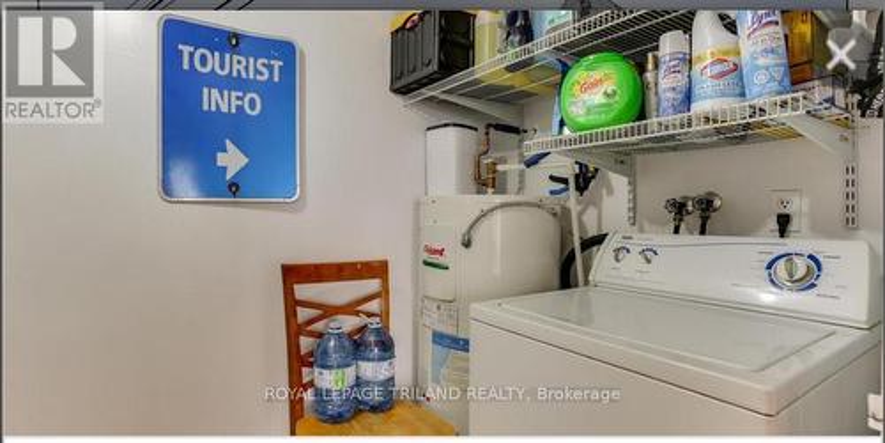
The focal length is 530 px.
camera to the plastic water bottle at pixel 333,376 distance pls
170 cm.
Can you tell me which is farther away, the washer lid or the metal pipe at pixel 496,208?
The metal pipe.
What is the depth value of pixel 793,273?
119 cm.
